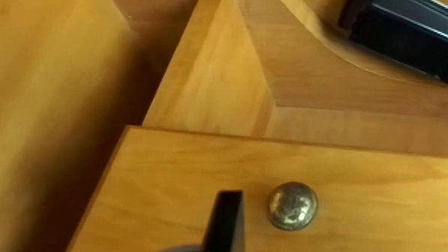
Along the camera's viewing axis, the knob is 9 in out.
